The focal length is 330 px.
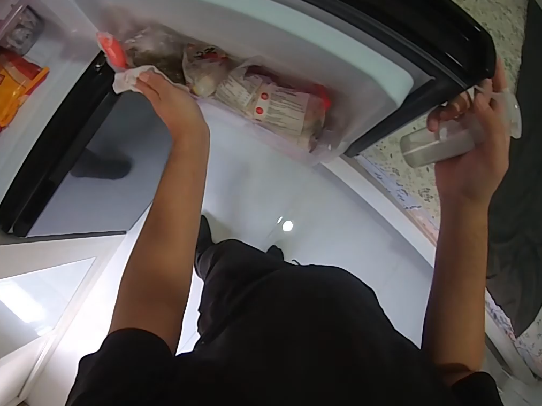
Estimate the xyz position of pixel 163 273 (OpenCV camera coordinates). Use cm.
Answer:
(-12.8, 8.4, 37.1)

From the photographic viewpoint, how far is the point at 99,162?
1.210 meters

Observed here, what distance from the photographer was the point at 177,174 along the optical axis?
1.371 ft

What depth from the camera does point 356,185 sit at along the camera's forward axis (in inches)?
51.53

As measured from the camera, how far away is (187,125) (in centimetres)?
42.9

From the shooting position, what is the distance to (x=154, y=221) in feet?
1.292

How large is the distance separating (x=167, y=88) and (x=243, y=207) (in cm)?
102.9

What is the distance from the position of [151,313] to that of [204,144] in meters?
0.242

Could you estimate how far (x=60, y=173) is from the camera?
60.6cm

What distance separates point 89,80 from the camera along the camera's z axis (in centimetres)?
58.7

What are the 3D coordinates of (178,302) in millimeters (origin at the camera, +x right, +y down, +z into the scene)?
(-111, 122, 379)

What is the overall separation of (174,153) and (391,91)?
28.7 cm

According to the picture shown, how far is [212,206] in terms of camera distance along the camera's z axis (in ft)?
4.584

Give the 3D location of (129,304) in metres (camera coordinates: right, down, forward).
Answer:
(-0.161, 0.117, 0.341)

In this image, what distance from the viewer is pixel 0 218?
536 millimetres
